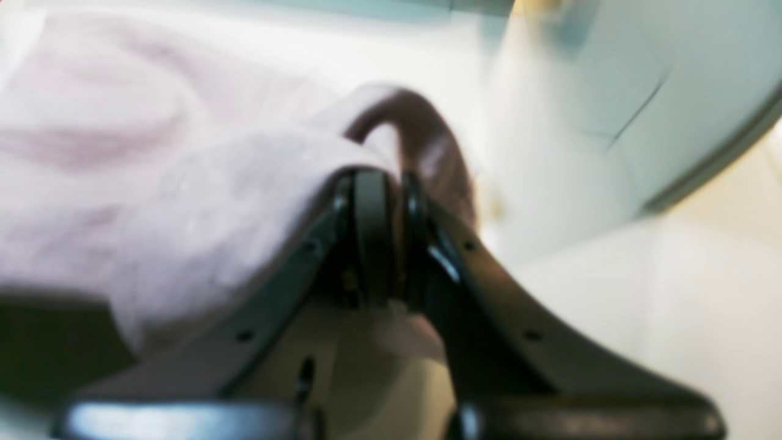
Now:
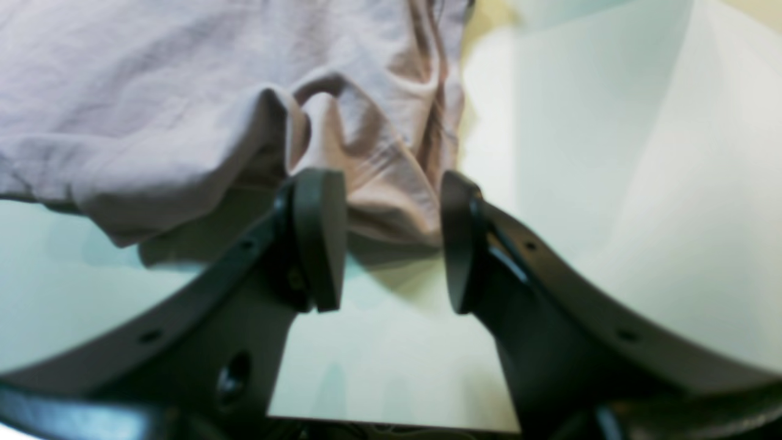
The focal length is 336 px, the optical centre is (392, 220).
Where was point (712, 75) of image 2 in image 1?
[687, 330]
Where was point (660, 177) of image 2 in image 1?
out of view
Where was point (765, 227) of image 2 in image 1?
out of view
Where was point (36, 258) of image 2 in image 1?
out of view
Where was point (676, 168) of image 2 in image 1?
out of view
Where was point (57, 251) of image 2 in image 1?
out of view
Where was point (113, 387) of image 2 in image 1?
on the gripper
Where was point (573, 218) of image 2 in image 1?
out of view
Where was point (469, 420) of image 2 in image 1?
out of view
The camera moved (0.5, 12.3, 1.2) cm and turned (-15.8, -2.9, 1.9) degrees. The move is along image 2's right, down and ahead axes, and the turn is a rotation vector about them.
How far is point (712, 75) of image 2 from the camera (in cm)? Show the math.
Same point in image 1: (687, 330)
Lens distortion: small
Without the rotation = (687, 330) rotated by (15.8, 2.9, -1.9) degrees = (705, 226)
Parallax in y = 226 - 75 = 151 px
Pixels from centre = 226 - 220 = 6 px
Depth = (focal length * move down - pixels from centre * move ahead) / parallax = (336 * 12.3 - 6 * 1.2) / 151 = (4132.8 - 7.2) / 151 = 4125.6 / 151 = 27.3 cm
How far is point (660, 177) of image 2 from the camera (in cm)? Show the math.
Same point in image 1: out of view, so can't triangulate
Depth ~ 23.1 cm
